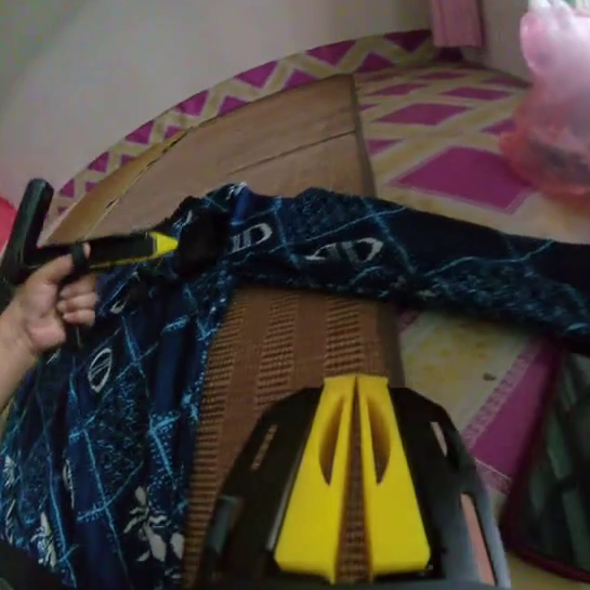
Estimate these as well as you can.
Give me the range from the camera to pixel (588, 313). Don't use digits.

Twenty-one centimetres.

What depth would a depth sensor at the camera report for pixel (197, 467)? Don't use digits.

Twenty-seven centimetres.

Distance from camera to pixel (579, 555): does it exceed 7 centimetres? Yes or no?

Yes.

